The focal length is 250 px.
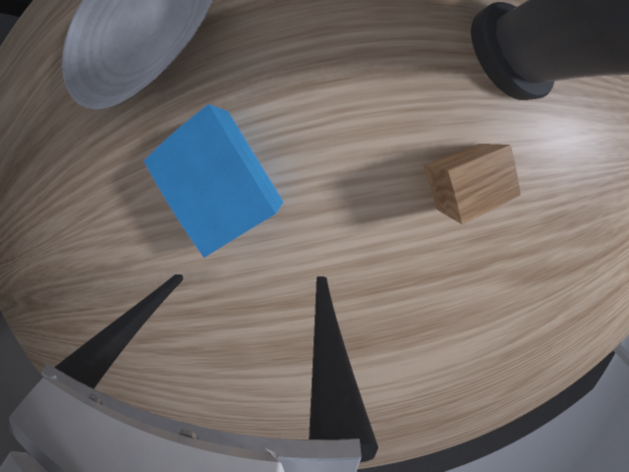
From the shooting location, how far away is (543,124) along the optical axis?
0.495 feet

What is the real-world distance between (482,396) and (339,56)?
0.453m

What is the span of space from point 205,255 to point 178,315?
4.34 inches

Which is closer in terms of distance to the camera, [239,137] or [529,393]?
[239,137]

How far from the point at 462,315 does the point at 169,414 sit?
44.6 centimetres

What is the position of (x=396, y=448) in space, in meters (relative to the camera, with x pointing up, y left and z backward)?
(-0.369, -0.142, -0.316)

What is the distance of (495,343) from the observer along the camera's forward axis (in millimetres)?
231

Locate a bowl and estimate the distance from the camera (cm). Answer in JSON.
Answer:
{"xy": [125, 45], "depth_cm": 13.2}

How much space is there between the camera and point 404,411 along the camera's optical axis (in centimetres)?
27.0

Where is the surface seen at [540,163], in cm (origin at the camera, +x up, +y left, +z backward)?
(6.7, -20.9, -16.4)

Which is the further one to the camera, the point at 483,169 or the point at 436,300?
the point at 436,300

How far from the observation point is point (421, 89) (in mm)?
152

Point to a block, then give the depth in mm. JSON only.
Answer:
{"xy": [212, 180], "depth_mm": 142}

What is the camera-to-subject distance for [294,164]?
0.173m

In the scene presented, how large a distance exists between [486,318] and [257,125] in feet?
0.928

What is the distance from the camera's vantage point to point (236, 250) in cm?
19.6

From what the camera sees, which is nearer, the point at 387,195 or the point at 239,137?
the point at 239,137

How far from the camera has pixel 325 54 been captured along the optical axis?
146 mm

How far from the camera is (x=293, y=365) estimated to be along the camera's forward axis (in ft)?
0.777
